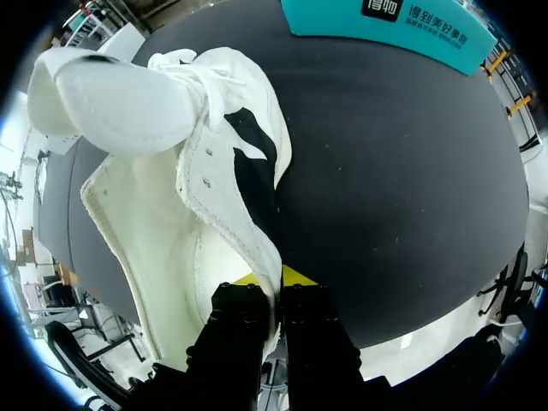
Operator: Estimate the camera's range to the spot at x=343, y=169. Tell me briefly.
Robot: About 15.3 centimetres from the camera.
Operator: Can you tell how far the spot at x=371, y=193 is from the camera? Answer in a sentence.
Robot: The camera is 14.7 centimetres from the spot at x=371, y=193.
Operator: Give me the range from the camera to the spot at x=344, y=101. Answer in a sentence.
Robot: Its depth is about 15.9 centimetres.
Operator: distance camera the spot at x=387, y=232
Answer in a sentence.
Robot: I'd estimate 14.2 centimetres.
Operator: hey which is further back, the spot at x=358, y=271 or the spot at x=211, y=208
Answer in a sentence.
Robot: That would be the spot at x=358, y=271.
Operator: What's the camera depth reading for the spot at x=225, y=211? Tell me briefly.
Robot: Depth: 7.3 centimetres.
